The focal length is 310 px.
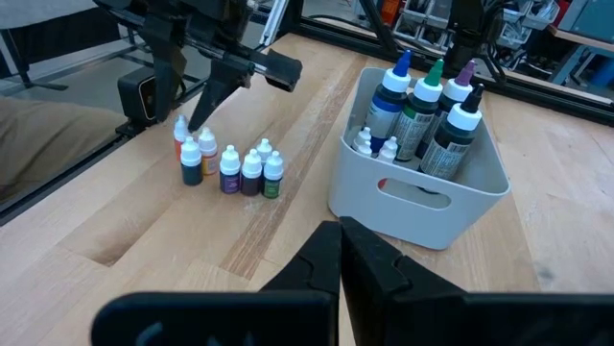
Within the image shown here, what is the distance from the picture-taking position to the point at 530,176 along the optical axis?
410mm

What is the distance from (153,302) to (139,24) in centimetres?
29.4

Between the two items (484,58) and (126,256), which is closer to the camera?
(126,256)

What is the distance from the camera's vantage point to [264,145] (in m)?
0.29

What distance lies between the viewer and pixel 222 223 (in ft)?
0.87

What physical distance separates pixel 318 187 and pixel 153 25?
0.20m

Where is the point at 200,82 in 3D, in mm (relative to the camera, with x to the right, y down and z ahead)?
(-153, -131, 439)

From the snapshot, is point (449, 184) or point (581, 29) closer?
point (449, 184)

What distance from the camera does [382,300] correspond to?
2.45 inches

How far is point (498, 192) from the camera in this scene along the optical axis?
243 millimetres

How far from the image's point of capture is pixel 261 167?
27.9cm

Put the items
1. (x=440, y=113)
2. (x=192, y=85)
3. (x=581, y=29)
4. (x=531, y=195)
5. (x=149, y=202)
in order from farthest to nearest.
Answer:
(x=581, y=29) → (x=192, y=85) → (x=531, y=195) → (x=440, y=113) → (x=149, y=202)

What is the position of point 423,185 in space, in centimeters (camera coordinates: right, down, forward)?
(8.8, 0.9, 23.8)

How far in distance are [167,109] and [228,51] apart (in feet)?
0.25

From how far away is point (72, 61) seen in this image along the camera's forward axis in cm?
196.5

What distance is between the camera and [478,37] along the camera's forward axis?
578 millimetres

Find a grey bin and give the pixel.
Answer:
(422, 196)

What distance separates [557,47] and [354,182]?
8.183ft
